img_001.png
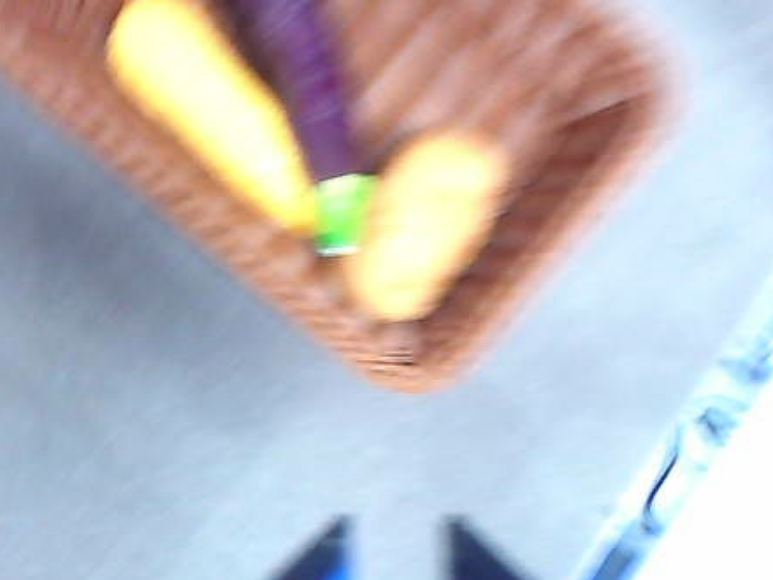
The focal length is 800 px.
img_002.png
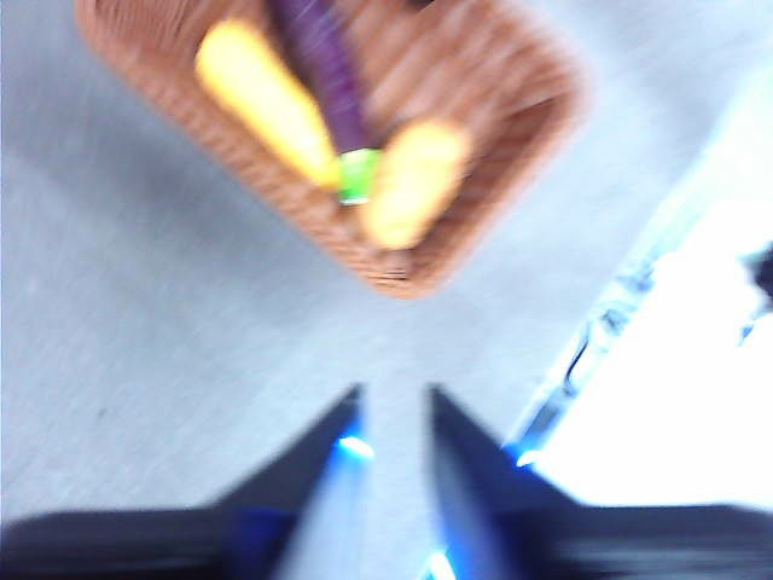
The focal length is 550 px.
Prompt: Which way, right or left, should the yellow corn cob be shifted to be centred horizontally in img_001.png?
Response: Right.

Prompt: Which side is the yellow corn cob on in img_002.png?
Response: Left.

